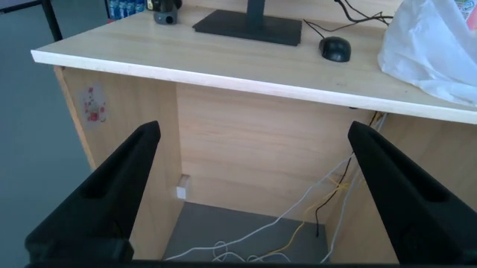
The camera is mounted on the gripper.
Which border of the frame, right or left, lies furthest from the mouse? Return JSON.
=> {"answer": "left"}
If the mouse gets towed away from the middle of the image, which side goes last, left or right? Return JSON.
=> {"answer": "left"}
